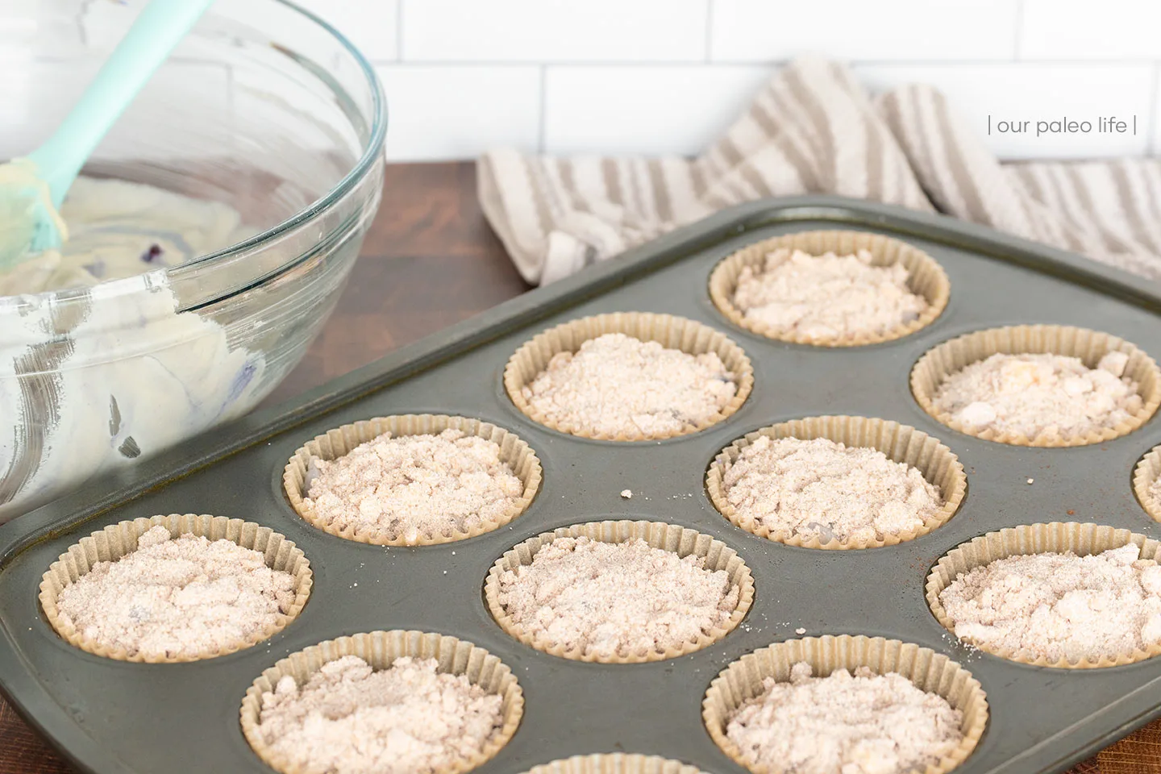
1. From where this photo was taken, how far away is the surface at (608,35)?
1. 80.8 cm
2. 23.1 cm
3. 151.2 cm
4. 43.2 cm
1
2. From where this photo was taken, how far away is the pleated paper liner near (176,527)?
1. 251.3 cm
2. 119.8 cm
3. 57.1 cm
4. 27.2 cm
3
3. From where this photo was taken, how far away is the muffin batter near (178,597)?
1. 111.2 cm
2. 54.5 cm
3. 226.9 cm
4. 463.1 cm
2
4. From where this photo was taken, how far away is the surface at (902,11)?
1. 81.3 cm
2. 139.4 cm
1
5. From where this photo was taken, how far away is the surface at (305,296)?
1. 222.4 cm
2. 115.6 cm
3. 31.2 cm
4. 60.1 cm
4
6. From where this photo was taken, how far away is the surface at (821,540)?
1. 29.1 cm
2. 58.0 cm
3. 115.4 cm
2
